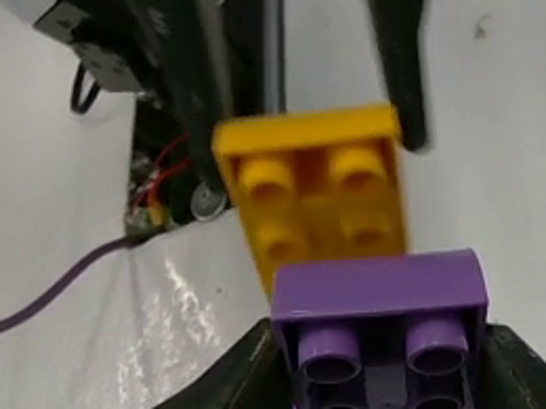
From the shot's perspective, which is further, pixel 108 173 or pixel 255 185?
pixel 108 173

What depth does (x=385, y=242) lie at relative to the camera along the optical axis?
0.506ft

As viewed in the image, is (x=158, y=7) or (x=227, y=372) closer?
(x=227, y=372)

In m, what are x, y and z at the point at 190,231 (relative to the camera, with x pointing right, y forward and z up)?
(-0.052, 0.548, -0.018)

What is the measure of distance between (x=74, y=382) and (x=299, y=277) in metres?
0.461

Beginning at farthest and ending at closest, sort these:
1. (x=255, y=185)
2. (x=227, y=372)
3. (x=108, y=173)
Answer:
(x=108, y=173)
(x=255, y=185)
(x=227, y=372)

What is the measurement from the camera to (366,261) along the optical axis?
4.96 inches

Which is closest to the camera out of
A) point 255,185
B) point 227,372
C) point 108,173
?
point 227,372

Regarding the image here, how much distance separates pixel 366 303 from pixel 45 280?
1.742 ft

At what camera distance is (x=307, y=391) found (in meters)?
0.132

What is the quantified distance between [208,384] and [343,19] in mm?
459

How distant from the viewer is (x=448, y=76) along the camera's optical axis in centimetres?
47.1

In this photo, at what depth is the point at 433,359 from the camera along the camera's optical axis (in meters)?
0.122

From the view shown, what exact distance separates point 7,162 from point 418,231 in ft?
1.322

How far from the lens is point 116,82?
51.3 cm

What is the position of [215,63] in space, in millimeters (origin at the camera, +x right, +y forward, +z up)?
(-10, 157, 26)

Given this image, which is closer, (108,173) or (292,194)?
(292,194)

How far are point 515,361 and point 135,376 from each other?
43.6cm

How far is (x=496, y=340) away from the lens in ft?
0.413

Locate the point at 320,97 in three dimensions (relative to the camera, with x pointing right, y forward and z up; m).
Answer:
(0.031, 0.527, 0.068)

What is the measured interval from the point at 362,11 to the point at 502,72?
123 millimetres

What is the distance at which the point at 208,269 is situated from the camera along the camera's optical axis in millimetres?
524

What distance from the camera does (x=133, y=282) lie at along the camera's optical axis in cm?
56.0
